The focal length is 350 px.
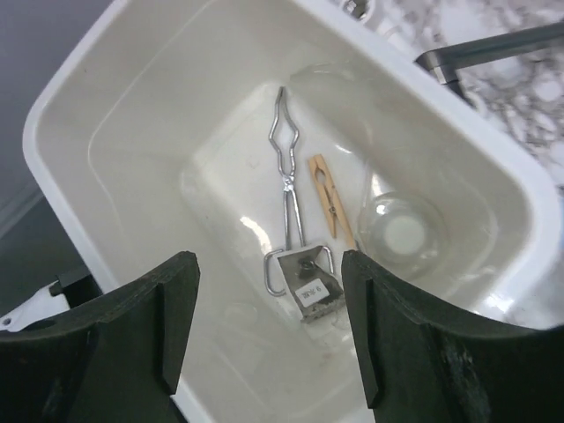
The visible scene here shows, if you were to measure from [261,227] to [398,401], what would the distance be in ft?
1.031

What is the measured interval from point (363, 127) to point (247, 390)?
0.258 metres

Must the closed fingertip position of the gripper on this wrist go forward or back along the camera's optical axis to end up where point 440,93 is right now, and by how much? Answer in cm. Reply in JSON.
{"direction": "forward", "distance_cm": 3.3}

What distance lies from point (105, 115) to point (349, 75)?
0.220m

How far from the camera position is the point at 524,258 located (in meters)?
0.160

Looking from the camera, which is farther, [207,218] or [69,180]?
[207,218]

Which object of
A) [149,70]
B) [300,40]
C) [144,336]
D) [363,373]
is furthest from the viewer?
[149,70]

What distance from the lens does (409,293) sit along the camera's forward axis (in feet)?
0.309

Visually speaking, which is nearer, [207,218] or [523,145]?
[523,145]

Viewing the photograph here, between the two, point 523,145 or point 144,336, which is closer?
point 144,336

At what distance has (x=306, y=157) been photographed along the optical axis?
384mm

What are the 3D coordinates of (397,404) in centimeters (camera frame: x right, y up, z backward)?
(2.7, -4.6, -8.3)

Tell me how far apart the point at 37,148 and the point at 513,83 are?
431 millimetres

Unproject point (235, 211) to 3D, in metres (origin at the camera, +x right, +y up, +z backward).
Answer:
(-0.057, 0.002, -0.402)

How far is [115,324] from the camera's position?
0.076 m

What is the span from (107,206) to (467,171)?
271mm

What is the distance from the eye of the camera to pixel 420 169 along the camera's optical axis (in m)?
0.279

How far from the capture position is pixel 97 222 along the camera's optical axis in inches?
10.33

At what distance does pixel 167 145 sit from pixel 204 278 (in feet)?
0.512

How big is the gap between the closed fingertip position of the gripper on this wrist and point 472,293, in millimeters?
109

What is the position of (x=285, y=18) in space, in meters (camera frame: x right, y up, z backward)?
(0.000, 0.144, -0.254)

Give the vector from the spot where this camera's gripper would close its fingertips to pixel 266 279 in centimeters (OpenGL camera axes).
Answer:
(-1.3, -5.3, -22.9)

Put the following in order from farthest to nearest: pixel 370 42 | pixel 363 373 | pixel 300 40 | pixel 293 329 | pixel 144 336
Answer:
pixel 293 329, pixel 300 40, pixel 370 42, pixel 363 373, pixel 144 336

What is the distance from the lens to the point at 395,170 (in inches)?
13.52

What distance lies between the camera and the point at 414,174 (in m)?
0.301

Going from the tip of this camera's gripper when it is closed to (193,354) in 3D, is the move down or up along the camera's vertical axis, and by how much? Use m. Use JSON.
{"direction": "down", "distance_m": 0.074}

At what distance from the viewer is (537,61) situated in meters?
0.330
